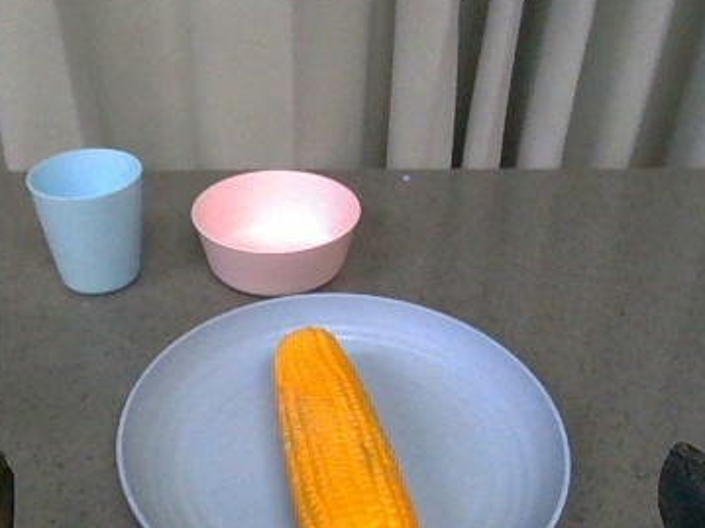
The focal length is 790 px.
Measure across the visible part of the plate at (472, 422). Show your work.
Actual span ≈ 21.5 cm
Opposite edges: (118, 460), (570, 460)
Apparent span = 570 - 118 = 452 px
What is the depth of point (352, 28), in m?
0.659
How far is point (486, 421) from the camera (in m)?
0.418
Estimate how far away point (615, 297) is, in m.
0.536
